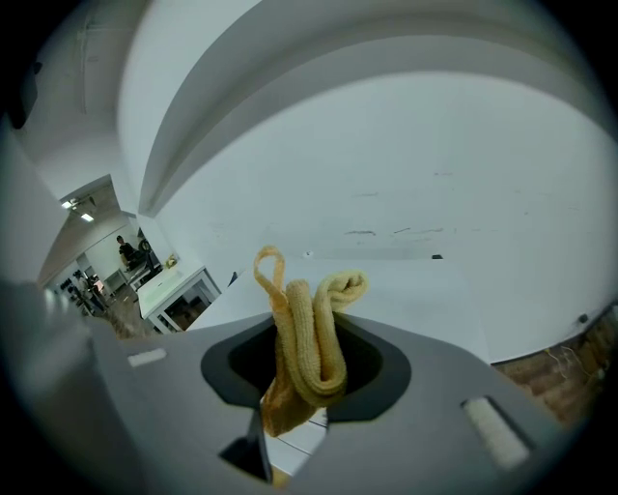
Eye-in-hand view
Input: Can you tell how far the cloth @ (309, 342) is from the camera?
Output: about 75 mm
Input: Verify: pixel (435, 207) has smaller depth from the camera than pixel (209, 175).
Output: yes
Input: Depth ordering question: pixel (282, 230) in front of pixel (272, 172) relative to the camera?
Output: no
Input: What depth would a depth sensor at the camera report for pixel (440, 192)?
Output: about 237 mm
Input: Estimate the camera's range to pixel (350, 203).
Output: about 343 mm
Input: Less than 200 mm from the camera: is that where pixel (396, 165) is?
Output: no
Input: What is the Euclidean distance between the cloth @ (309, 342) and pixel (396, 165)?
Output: about 339 mm
